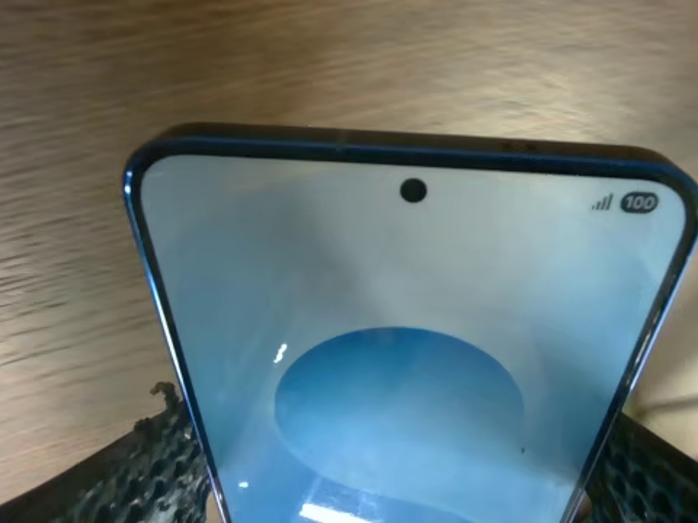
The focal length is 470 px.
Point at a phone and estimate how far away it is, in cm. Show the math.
Pixel: (413, 282)
Edges: (161, 321), (654, 338)
Size in the image = sqrt((654 - 161)^2 + (338 - 321)^2) = 493 px
Real size ≈ 7.9 cm
Depth = focal length * real size / size in the image = 470 * 7.9 / 493 = 7.5 cm
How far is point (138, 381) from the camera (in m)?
0.14
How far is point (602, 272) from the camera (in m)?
0.07
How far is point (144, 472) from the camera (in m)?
0.08
